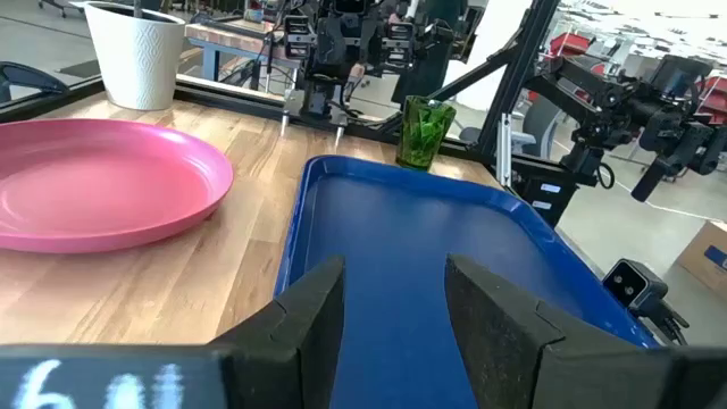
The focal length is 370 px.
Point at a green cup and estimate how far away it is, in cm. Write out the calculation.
Location: (429, 114)
Endpoints: (402, 130), (443, 136)
Size in pixels = √((443 − 402)² + (136 − 130)²) = 41 px
Actual size ≈ 7.1 cm
Depth = focal length × actual size ÷ size in pixels = 370 × 7.1 ÷ 41 = 64.1 cm
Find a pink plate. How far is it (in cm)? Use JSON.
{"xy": [111, 183], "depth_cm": 40.4}
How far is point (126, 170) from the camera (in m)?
0.428
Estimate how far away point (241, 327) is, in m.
0.064
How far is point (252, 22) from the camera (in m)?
2.264
